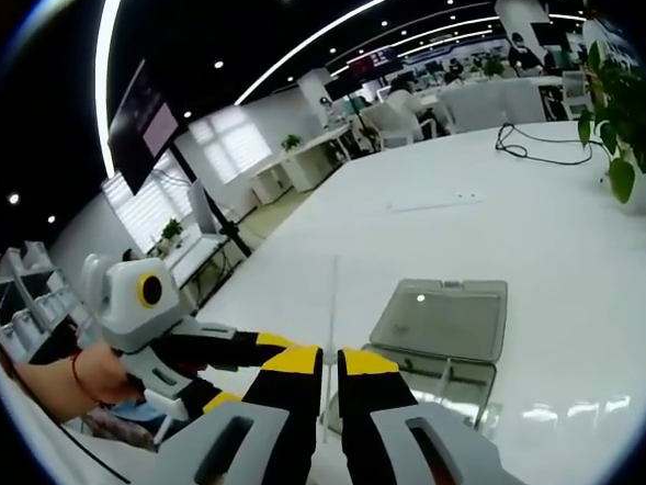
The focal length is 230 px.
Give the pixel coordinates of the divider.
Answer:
(332,294)

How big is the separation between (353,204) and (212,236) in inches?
23.41

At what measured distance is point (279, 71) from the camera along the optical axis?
14.931 ft

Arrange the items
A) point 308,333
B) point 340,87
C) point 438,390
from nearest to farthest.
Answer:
point 438,390 → point 308,333 → point 340,87

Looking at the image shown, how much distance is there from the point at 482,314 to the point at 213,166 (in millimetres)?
5362

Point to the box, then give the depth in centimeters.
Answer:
(439, 327), 24.7 centimeters

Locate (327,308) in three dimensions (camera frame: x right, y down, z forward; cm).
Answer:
(0.8, 12.3, 41.7)

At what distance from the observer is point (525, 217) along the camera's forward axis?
309 mm

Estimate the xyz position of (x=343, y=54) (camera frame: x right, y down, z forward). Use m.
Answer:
(0.498, -4.890, 4.555)

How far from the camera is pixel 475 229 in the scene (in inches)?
14.58

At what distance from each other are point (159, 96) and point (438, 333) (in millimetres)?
944

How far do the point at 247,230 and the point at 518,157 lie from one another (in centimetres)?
411.4

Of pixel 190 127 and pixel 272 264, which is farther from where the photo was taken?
pixel 190 127

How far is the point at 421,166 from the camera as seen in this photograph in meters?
0.730

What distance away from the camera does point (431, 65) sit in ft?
14.726

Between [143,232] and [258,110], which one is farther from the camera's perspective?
[258,110]

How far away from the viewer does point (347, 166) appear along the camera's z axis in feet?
3.973

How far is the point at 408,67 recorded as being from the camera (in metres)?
4.817

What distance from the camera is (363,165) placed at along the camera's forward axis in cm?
107.6
